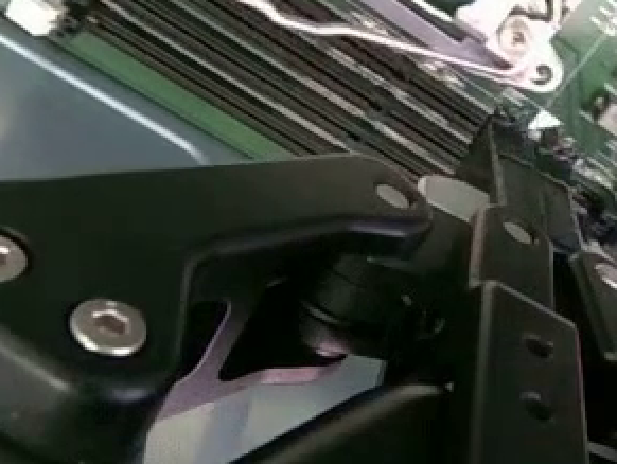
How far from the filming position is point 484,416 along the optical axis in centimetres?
7.5

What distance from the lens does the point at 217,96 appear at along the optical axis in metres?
0.217

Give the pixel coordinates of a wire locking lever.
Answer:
[336, 30]

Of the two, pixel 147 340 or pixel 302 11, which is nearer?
pixel 147 340

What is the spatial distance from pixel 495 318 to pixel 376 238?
2.1 cm

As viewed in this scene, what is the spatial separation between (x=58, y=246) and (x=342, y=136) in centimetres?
14.2

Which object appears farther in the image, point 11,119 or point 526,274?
point 11,119

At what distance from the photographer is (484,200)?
13.2 centimetres

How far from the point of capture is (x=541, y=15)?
190 mm

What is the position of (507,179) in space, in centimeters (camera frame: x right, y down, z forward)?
(3.3, -0.9, 13.7)

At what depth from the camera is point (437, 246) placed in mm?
116

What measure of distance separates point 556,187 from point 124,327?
0.090 m

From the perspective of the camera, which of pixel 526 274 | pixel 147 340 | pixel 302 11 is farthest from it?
pixel 302 11

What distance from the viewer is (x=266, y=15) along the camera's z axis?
20.4 cm

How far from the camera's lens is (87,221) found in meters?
0.086

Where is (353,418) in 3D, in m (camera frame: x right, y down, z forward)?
(0.004, 0.018, 0.082)

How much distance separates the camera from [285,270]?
101 mm
